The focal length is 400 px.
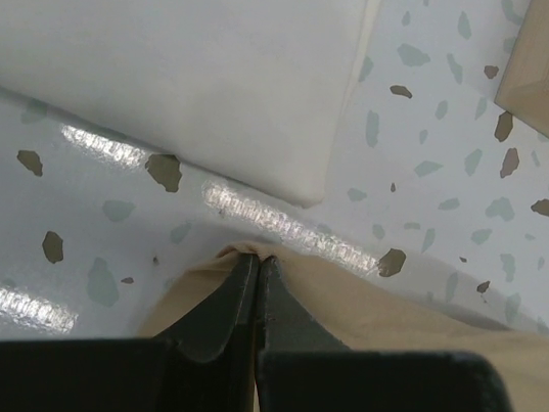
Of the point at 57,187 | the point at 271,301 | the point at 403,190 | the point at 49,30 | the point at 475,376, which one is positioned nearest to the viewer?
the point at 475,376

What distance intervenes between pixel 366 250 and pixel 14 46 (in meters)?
0.179

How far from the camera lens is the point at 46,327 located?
0.578ft

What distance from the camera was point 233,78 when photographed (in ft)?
0.528

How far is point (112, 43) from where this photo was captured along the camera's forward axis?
0.461 ft

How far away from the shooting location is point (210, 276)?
19.5 cm

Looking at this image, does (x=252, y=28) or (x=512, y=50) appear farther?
(x=512, y=50)

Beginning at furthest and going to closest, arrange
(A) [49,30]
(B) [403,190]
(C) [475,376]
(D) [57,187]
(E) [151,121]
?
(B) [403,190]
(D) [57,187]
(E) [151,121]
(A) [49,30]
(C) [475,376]

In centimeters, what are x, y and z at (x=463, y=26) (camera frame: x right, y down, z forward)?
(11.2, -10.6, 22.9)

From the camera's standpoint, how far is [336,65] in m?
0.182

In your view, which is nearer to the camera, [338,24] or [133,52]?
[133,52]

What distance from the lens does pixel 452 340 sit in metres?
0.228

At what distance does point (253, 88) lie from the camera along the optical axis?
0.165 meters

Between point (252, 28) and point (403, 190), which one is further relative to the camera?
point (403, 190)

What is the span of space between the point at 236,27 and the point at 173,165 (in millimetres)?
68

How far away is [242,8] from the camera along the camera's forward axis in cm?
15.9

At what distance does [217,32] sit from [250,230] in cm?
9.2

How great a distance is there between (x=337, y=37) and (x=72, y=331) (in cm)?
17.9

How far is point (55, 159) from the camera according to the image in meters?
0.175

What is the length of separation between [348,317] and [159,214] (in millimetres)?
112

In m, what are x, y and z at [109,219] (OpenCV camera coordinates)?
(-0.075, 0.006, 0.182)

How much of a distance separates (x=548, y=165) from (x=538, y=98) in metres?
0.057

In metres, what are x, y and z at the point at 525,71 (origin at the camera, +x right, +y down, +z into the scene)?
(0.144, -0.077, 0.221)
